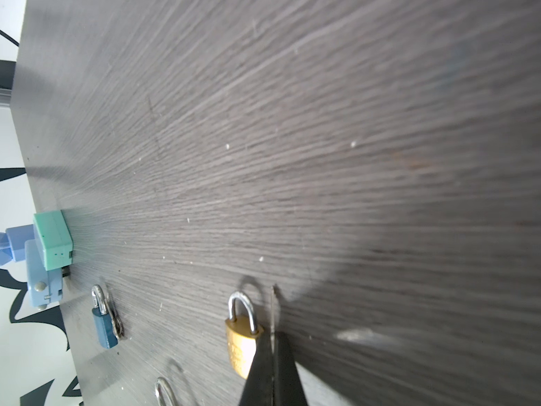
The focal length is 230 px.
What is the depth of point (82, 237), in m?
0.29
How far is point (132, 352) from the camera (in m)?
0.24
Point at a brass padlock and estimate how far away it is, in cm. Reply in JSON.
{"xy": [242, 329], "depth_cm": 10.3}
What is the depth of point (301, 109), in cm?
7.6
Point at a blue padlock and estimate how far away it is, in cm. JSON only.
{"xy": [108, 325], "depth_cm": 24.8}
